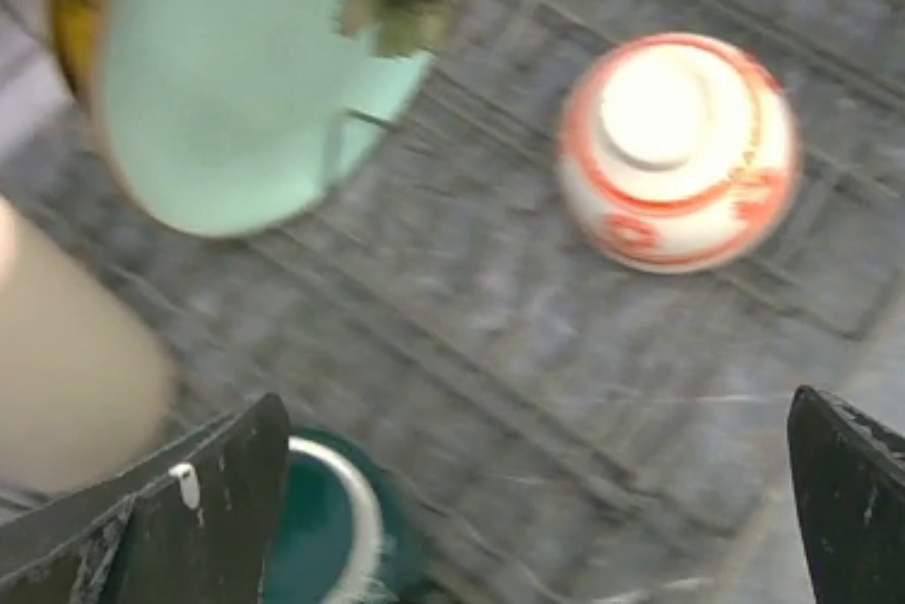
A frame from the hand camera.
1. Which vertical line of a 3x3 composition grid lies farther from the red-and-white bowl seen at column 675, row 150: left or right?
left
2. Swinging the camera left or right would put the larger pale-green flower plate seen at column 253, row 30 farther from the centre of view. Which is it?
right
